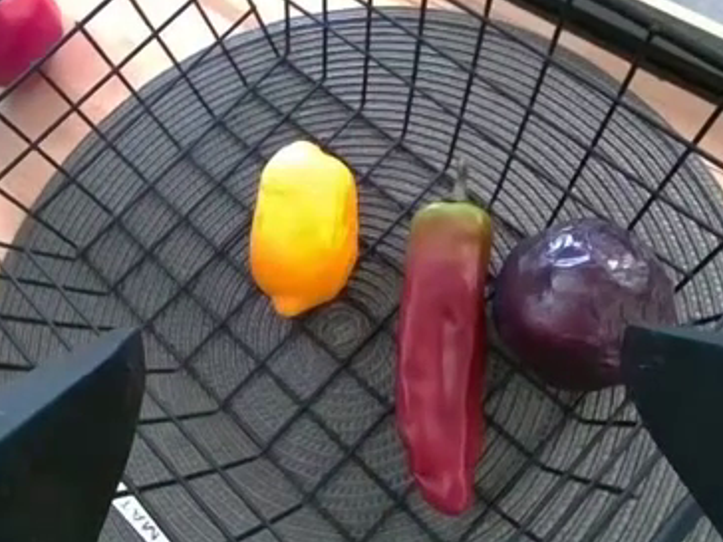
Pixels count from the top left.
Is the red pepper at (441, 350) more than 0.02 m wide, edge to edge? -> Yes.
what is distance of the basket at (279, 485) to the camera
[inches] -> 11.0 in.
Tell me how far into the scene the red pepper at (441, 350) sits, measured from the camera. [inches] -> 10.1 in.
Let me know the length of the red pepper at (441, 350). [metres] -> 0.123 m.
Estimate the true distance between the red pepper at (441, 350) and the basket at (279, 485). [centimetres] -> 9.4 cm.
